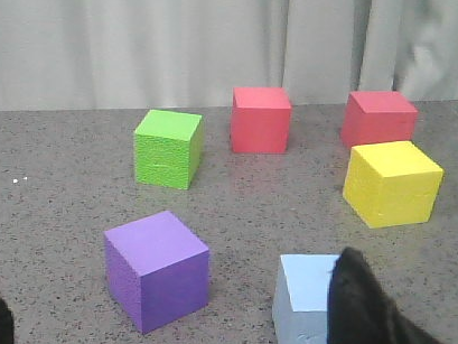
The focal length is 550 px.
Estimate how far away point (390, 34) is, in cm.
72.8
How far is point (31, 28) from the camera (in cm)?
68.4
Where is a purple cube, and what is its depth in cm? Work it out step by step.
Pixel: (157, 260)
Edge pixels: (141, 218), (176, 319)
Size in the image = sqrt((176 - 141)^2 + (319 - 218)^2) = 107 px
Physical size: about 8.2 cm
Depth = focal length * physical size / size in the image = 550 * 8.2 / 107 = 42.1 cm
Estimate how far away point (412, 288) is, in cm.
46.3
